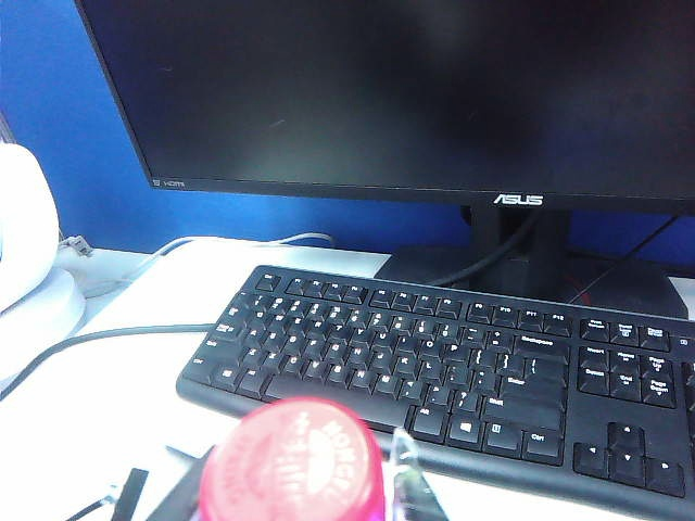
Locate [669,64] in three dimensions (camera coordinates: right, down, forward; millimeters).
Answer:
(163, -100, 254)

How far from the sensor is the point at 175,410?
15.46 inches

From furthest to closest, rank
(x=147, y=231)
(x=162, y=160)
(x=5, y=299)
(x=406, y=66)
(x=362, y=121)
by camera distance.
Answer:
(x=147, y=231), (x=5, y=299), (x=162, y=160), (x=362, y=121), (x=406, y=66)

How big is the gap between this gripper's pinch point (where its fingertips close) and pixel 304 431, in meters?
0.006

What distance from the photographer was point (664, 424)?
30.5 centimetres

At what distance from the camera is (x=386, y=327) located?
15.67 inches

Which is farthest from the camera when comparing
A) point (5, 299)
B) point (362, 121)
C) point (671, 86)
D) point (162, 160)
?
point (5, 299)

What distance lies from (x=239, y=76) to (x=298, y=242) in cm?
27.1

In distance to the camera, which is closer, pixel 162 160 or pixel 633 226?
pixel 162 160

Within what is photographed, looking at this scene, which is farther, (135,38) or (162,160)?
(162,160)

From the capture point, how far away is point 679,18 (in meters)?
0.241

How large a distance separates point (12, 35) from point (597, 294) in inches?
27.30

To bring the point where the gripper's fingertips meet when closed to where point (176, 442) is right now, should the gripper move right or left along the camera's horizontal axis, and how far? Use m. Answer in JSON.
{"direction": "left", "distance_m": 0.122}

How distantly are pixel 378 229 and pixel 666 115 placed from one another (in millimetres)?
316

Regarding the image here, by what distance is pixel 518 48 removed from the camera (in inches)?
10.75

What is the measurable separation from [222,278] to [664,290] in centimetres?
42.9

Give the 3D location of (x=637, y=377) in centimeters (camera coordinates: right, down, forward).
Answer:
(19.0, 7.9, 33.1)

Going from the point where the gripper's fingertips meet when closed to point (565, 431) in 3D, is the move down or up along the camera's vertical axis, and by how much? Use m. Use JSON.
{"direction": "down", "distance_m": 0.072}

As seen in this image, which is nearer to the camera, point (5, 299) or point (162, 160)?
point (162, 160)

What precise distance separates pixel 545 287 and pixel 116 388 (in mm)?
370

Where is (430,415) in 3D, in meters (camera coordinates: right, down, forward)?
(0.052, 0.106, 0.334)

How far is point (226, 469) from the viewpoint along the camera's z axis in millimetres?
88

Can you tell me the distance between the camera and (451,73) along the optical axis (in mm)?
293

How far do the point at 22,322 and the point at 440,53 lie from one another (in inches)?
19.49

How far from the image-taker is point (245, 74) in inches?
13.33

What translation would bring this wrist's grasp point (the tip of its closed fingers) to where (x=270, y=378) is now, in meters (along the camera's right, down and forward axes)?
(-0.055, 0.056, 0.288)

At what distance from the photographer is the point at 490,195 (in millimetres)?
332
